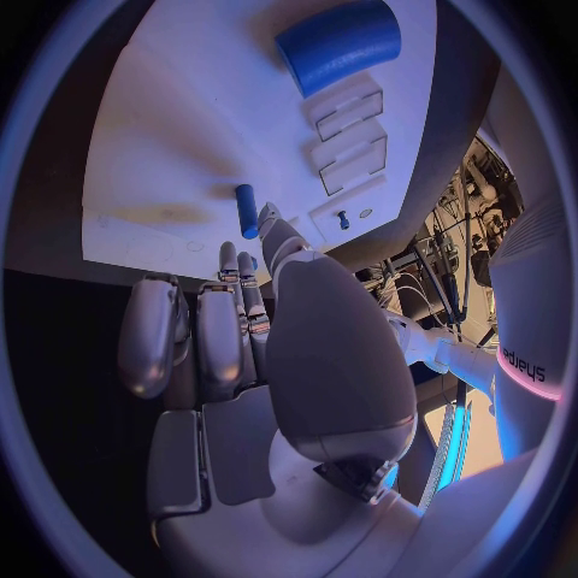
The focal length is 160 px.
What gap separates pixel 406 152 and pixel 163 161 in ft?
0.816

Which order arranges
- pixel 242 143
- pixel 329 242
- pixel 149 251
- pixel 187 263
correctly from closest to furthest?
pixel 242 143
pixel 149 251
pixel 187 263
pixel 329 242

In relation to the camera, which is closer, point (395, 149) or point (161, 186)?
point (161, 186)

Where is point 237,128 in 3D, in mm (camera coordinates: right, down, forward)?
(-33, -91, 91)

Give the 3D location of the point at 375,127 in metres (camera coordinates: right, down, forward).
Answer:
(0.073, -0.103, 0.093)

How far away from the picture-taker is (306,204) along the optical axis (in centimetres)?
19.4

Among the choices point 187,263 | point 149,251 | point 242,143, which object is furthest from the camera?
point 187,263

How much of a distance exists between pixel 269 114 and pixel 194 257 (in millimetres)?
191

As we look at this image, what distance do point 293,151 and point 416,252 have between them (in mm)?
698

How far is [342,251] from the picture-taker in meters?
0.383

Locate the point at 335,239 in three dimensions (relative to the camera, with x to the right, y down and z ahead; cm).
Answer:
(9.9, -7.5, 29.9)

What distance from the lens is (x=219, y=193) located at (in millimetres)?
138

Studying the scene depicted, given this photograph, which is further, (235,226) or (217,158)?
(235,226)

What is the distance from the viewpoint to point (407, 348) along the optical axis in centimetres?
32.9

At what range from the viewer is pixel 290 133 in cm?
10.6

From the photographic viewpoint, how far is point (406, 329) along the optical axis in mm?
338

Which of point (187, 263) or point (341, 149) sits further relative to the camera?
point (187, 263)

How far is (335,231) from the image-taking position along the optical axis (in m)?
0.270

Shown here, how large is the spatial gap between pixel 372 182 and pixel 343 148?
0.091m

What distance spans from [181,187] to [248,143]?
6.6 centimetres

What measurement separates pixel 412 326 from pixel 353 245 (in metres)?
0.236

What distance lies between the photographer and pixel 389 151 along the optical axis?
0.132 meters

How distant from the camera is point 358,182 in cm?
17.3
